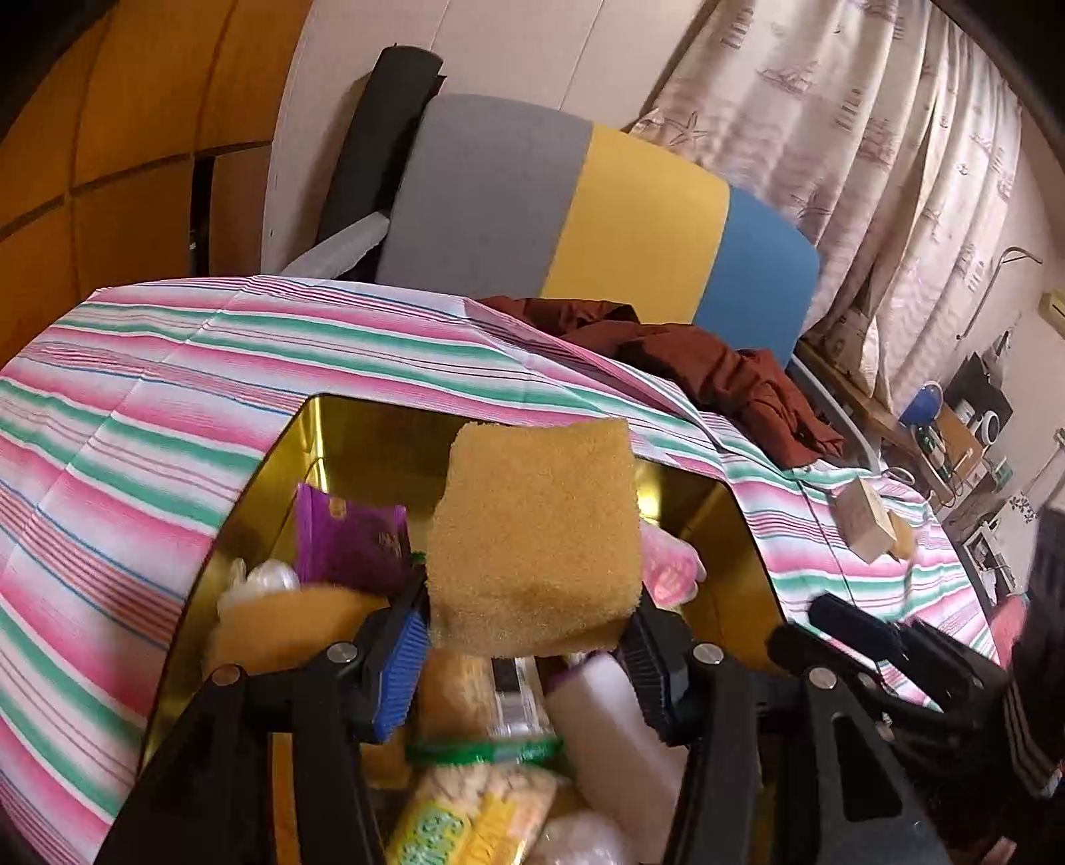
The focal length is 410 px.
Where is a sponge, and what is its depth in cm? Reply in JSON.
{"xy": [534, 533], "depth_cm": 9.8}
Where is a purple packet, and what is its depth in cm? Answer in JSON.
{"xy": [353, 545], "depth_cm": 17.1}
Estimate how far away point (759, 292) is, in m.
0.877
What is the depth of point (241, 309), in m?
0.331
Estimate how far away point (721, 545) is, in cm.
24.5
